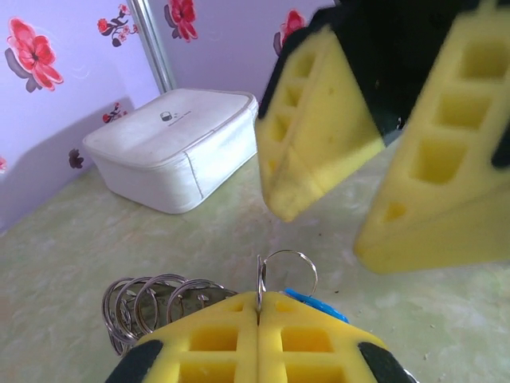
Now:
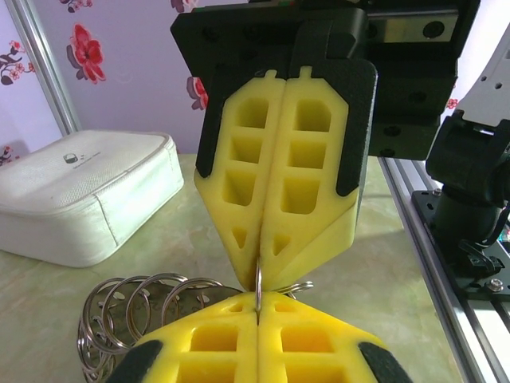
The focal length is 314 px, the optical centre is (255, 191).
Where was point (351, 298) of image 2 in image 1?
[422, 275]
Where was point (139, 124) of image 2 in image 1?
[226, 81]
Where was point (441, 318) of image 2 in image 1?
out of view
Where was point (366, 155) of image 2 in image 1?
moved
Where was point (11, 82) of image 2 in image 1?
[120, 44]
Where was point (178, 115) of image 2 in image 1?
[264, 73]
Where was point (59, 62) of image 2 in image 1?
[158, 22]
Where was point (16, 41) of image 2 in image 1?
[123, 4]
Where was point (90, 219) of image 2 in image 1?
[181, 173]
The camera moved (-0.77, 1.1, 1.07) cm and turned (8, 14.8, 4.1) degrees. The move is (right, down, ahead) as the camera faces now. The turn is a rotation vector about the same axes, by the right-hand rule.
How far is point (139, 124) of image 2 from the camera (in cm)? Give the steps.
Match in image 1: (226, 81)
Lens distortion: small
Corrected for the turn = (226, 81) rotated by (-8, -14.8, -4.1) degrees = (136, 129)
Parallax in y = 129 - 124 = 5 px, too small to triangulate
Estimated depth ≈ 74.9 cm
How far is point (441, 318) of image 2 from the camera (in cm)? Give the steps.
Match in image 1: out of view, so can't triangulate
Estimated depth ≈ 30.8 cm
